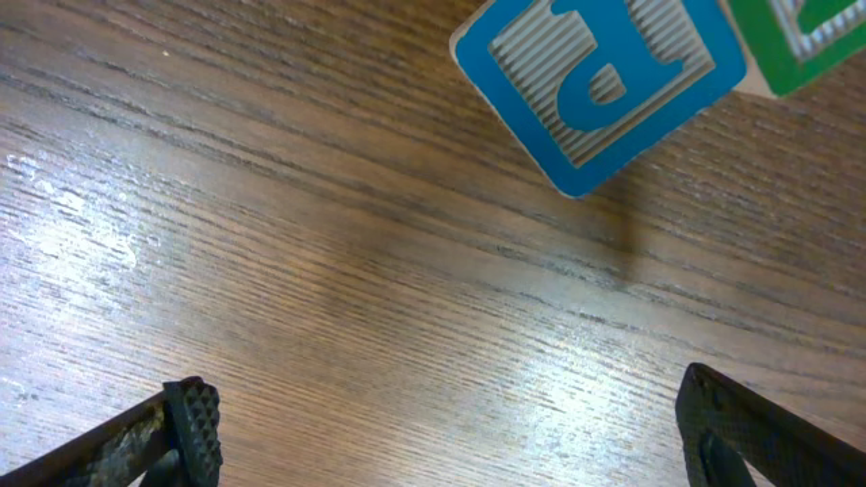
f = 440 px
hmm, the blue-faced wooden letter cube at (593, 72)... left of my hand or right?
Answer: right
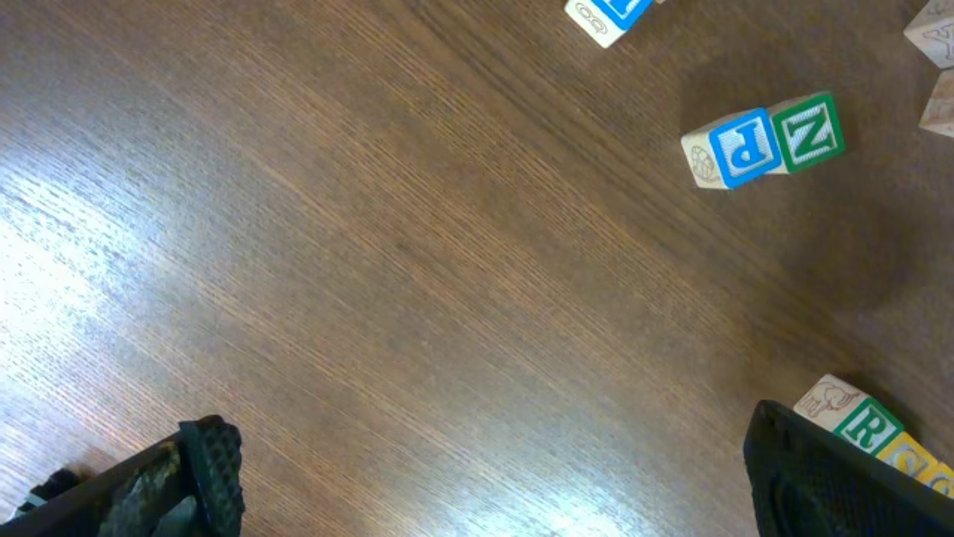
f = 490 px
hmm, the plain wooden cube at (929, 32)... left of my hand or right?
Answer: right
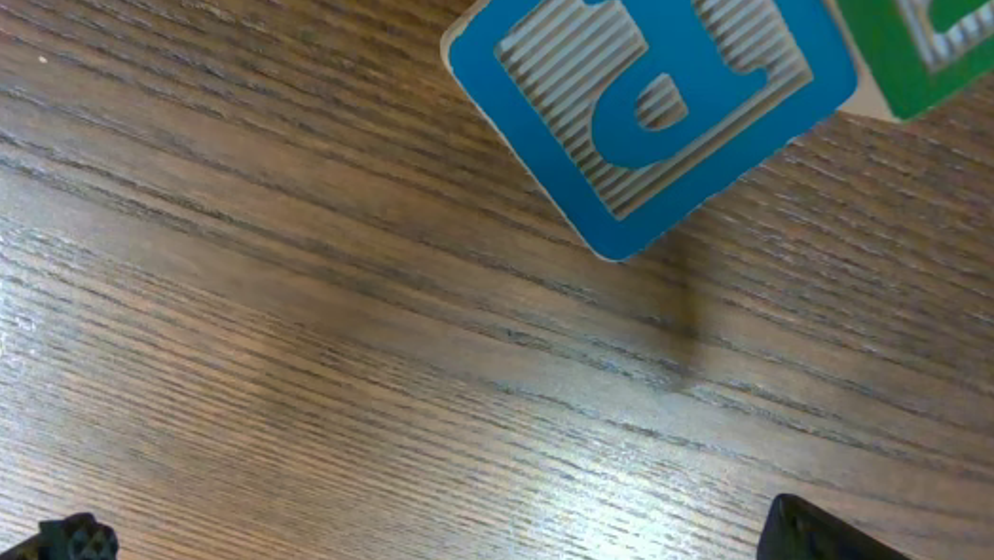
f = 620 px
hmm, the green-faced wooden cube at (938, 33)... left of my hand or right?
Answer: right
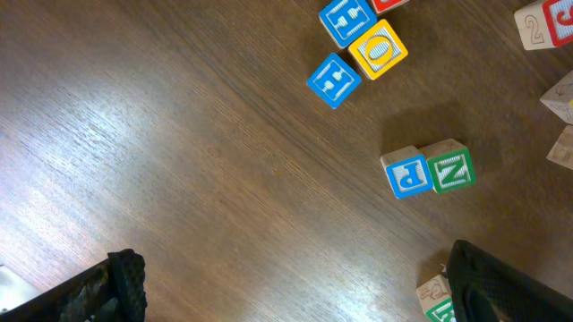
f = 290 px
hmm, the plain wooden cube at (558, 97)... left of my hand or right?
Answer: right
